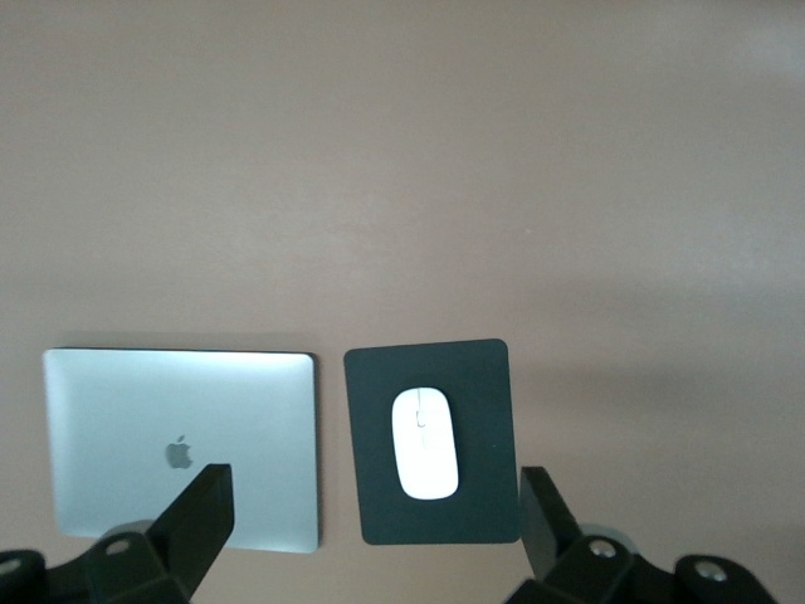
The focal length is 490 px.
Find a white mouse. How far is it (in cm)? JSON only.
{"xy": [420, 412], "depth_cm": 47.0}
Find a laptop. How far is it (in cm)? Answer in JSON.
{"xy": [138, 418], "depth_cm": 51.9}
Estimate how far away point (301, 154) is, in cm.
48.3
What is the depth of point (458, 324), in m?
0.479
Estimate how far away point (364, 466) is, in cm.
50.1
